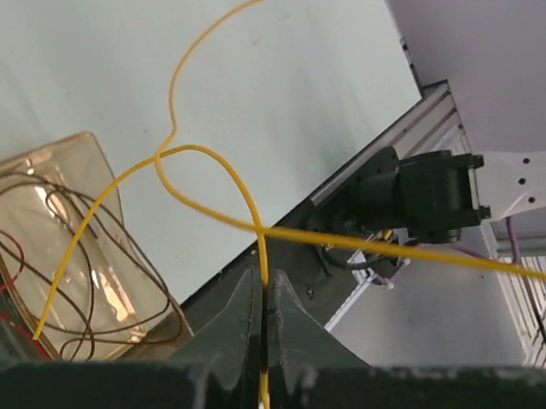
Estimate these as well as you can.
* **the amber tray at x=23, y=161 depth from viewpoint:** 12.3 inches
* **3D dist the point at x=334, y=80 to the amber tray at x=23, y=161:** 14.3 inches
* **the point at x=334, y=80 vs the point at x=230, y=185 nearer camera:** The point at x=230, y=185
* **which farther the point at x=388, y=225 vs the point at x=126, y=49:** The point at x=388, y=225
